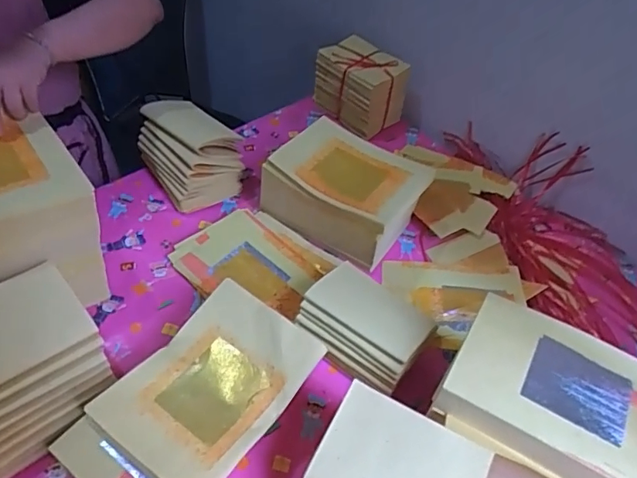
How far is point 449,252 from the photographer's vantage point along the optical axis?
0.870m

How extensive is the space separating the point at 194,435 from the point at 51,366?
183 millimetres

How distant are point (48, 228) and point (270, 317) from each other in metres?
0.286

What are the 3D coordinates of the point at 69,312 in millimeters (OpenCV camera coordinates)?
(-293, 86, 591)

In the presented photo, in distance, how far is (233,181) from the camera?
2.920 feet

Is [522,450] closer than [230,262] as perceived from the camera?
Yes

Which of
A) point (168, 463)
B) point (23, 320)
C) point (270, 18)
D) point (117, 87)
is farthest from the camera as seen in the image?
point (117, 87)

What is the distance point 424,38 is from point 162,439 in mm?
787

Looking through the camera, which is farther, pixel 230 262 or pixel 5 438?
pixel 230 262

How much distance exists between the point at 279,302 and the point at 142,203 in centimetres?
31.8

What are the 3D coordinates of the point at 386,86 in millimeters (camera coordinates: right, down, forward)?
(134, -300, 984)

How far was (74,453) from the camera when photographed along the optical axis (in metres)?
0.556

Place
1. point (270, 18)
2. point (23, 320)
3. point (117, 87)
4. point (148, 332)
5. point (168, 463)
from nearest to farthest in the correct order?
point (168, 463)
point (23, 320)
point (148, 332)
point (270, 18)
point (117, 87)

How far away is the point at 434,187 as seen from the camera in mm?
955

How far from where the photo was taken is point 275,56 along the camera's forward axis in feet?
4.296

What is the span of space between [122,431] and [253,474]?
175 millimetres

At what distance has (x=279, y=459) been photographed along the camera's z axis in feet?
2.050

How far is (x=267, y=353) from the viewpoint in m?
0.607

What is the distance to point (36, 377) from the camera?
55.9 cm

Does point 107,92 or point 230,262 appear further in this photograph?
point 107,92

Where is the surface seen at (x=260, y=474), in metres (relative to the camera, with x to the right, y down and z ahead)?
(-0.071, 0.288, 0.613)

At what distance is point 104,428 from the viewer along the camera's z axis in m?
0.529

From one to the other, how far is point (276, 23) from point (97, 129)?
1.557 feet
